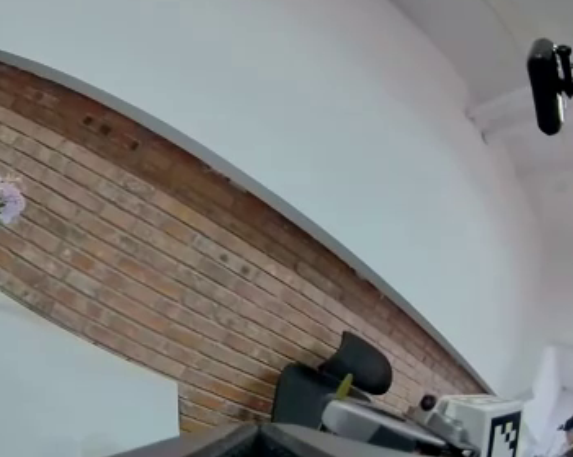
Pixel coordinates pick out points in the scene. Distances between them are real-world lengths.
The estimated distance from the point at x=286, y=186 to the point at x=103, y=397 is 30 in.
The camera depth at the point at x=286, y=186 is 31 in.
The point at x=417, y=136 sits 46 in from the camera.
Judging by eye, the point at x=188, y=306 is 29 in from the camera.
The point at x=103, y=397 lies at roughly 14 in from the camera.
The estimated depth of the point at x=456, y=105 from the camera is 57 in.
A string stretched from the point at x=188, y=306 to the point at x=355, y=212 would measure 26 in.
